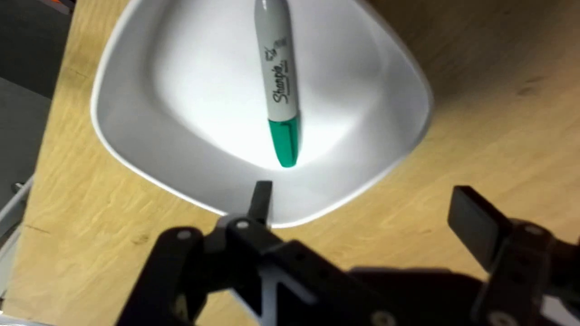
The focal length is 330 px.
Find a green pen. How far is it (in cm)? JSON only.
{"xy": [281, 85], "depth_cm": 23.3}
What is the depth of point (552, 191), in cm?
32.5
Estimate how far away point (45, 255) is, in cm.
40.6
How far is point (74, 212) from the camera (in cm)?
35.0
